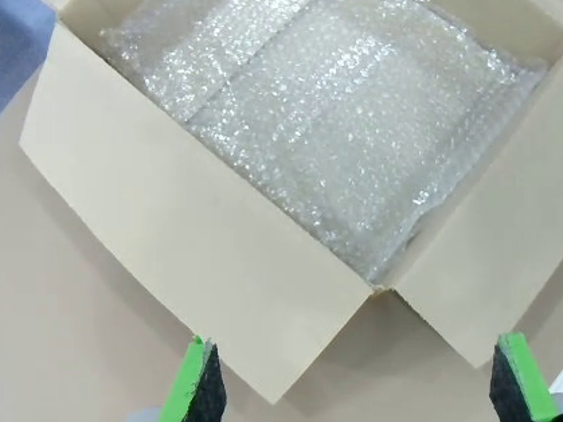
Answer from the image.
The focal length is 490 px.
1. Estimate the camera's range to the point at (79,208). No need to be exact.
398 mm
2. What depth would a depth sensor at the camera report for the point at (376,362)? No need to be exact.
380 mm
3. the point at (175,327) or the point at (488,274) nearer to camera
The point at (488,274)
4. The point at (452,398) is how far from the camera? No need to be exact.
364 mm
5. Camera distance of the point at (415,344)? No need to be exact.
378 mm
